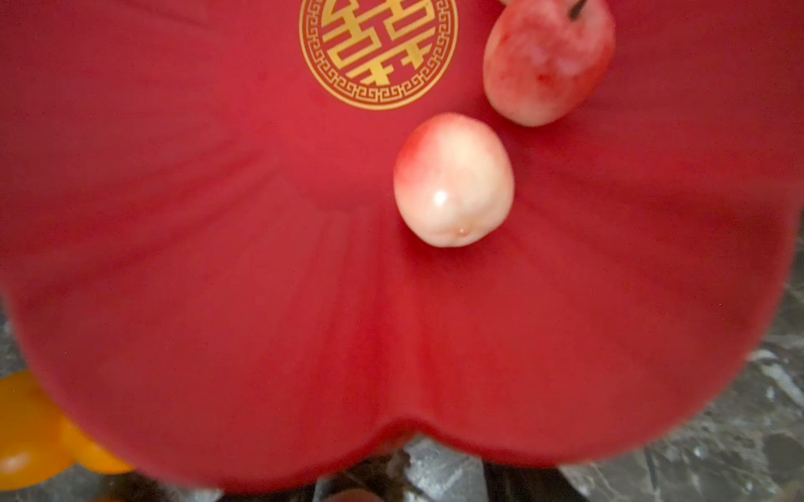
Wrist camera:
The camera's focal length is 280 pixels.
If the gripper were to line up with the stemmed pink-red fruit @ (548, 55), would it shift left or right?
To bring the tool in line with the stemmed pink-red fruit @ (548, 55), nudge it right.

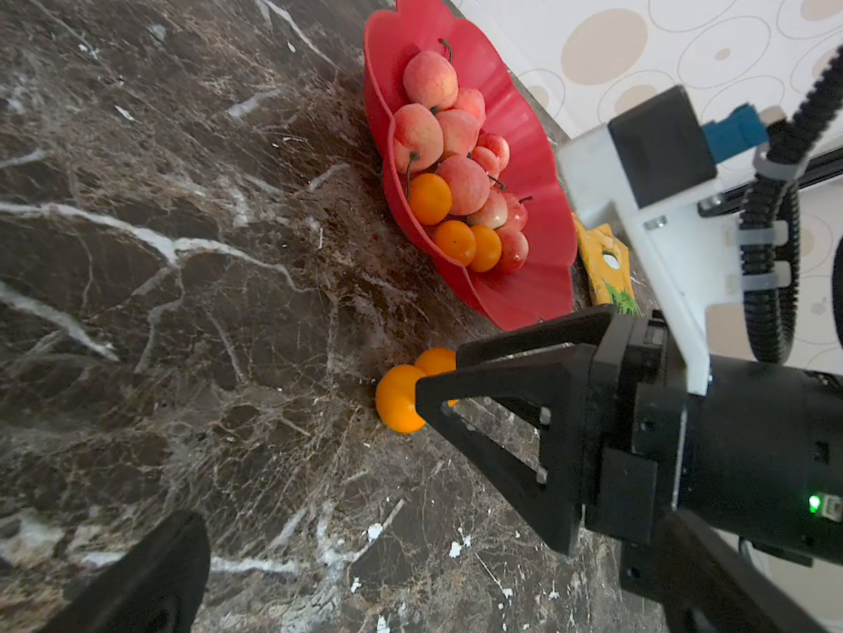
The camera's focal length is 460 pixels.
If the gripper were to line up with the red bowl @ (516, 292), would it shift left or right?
To bring the tool in line with the red bowl @ (516, 292), nudge it right.

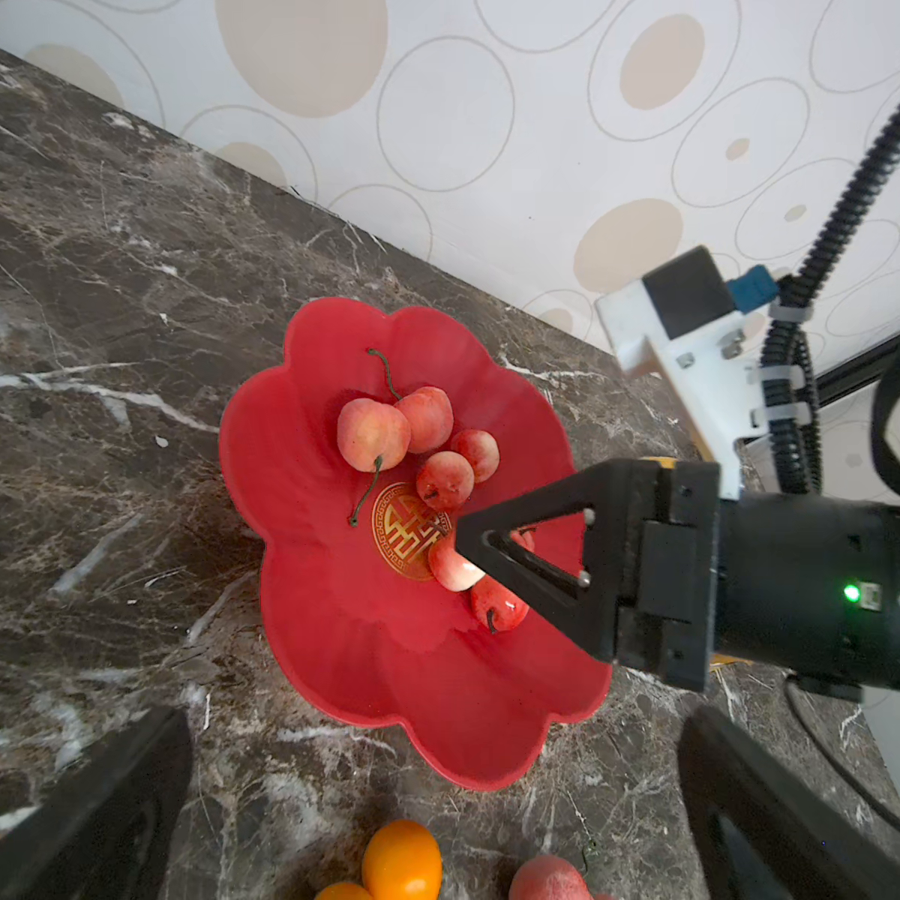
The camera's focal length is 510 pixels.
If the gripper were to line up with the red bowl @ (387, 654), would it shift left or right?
To bring the tool in line with the red bowl @ (387, 654), nudge it left.

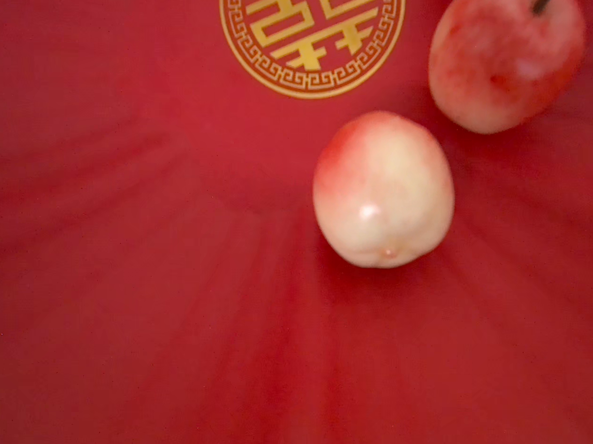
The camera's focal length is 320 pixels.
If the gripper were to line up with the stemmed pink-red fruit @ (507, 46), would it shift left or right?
To bring the tool in line with the stemmed pink-red fruit @ (507, 46), nudge it right.

